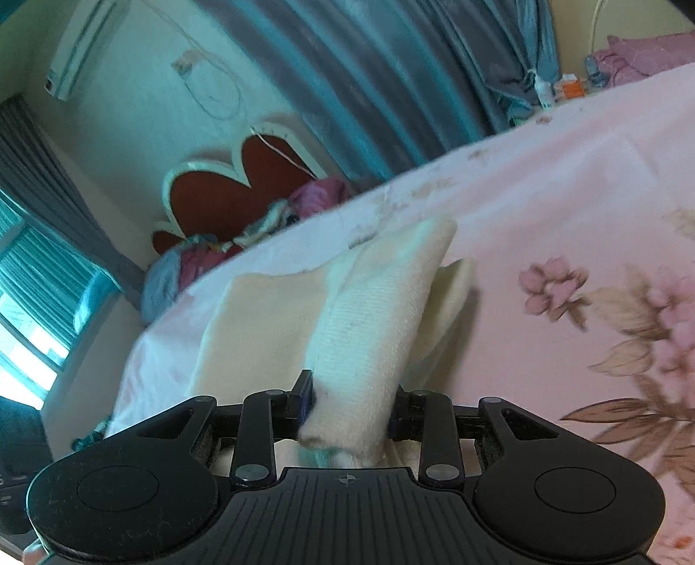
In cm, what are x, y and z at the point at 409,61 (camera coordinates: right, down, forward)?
(25.3, -96.5, 103.8)

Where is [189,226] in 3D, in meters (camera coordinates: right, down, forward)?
(-1.010, -0.471, 1.860)

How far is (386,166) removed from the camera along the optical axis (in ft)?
4.524

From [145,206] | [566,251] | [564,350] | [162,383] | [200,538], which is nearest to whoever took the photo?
[200,538]

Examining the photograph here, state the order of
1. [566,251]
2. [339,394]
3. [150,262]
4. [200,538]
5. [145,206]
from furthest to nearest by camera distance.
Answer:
[150,262]
[145,206]
[566,251]
[339,394]
[200,538]

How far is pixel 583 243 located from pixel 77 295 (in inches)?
152.87

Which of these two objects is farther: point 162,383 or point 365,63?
point 365,63

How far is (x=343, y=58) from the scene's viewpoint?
3.470 feet

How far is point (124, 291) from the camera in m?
1.828

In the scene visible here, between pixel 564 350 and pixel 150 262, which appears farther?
pixel 150 262

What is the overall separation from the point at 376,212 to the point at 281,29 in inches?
46.91

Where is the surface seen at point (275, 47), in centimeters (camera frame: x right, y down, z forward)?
(-30.6, -107.1, 104.3)

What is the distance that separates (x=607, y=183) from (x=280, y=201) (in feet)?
5.037

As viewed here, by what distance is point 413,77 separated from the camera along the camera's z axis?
1.086m

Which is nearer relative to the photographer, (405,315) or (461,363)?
(405,315)

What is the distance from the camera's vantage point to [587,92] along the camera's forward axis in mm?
824

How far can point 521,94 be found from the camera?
986mm

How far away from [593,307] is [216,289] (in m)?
0.562

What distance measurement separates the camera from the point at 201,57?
1136 mm

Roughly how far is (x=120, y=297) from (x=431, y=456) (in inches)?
92.36

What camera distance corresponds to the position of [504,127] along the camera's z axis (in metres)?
1.116

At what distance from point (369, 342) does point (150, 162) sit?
2093 millimetres

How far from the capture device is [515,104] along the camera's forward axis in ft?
3.352
